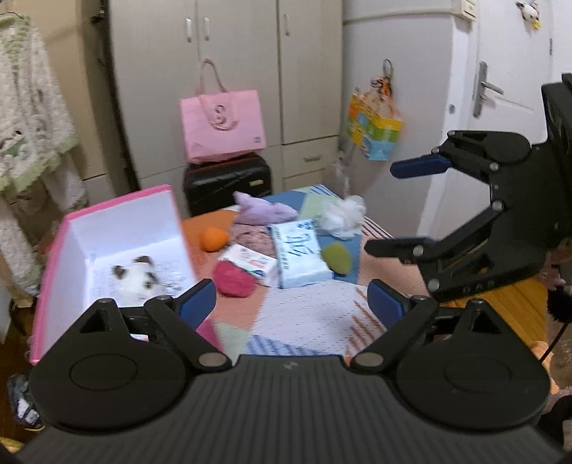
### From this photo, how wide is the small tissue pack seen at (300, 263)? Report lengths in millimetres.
66 mm

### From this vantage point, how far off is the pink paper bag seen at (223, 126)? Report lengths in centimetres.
96.4 cm

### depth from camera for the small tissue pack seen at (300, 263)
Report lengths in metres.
0.386 m

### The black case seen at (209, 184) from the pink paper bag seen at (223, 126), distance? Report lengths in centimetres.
23.1 cm

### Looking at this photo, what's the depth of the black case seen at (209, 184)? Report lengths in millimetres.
964 mm

